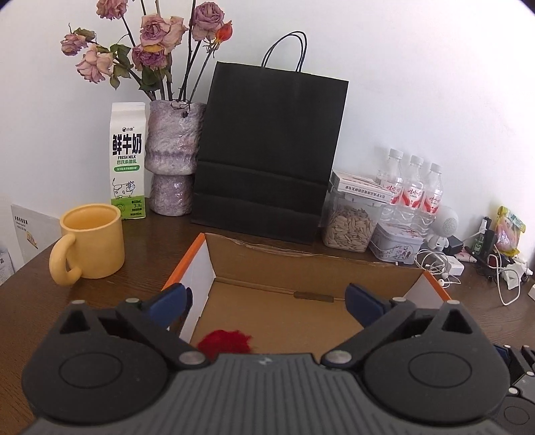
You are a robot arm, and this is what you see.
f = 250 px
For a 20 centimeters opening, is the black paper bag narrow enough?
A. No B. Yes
A
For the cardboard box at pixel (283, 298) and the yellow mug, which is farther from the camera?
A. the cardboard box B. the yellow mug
A
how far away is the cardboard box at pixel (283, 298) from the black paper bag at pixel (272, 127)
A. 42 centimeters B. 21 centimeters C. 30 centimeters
C
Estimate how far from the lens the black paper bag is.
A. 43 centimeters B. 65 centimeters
A
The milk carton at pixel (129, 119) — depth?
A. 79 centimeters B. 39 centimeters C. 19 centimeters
B
